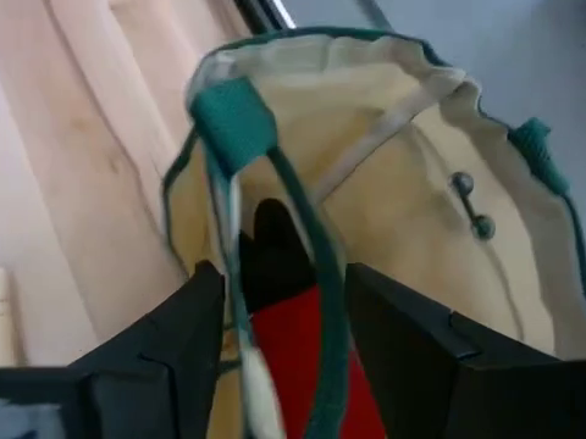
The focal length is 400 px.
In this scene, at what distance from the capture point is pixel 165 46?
0.931 feet

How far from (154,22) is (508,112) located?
1897 millimetres

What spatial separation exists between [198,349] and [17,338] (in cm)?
17.9

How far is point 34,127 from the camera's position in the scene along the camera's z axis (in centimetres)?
23.3

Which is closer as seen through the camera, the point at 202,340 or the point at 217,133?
the point at 202,340

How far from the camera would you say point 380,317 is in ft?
0.283

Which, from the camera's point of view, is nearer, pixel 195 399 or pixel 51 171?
pixel 195 399

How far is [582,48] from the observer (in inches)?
86.13

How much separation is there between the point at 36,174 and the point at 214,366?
202 millimetres

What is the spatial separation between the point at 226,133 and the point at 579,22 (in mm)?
2817

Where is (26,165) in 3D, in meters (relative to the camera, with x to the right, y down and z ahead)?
(-0.161, -0.033, 0.225)

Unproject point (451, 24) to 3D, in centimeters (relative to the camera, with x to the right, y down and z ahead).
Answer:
(71.5, -88.7, 186.3)

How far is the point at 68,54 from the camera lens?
256 mm

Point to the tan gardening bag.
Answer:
[416, 171]

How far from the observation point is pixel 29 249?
21.1 centimetres

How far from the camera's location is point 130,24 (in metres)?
0.280

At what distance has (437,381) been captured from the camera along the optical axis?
6.7cm

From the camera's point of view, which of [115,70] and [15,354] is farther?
[115,70]
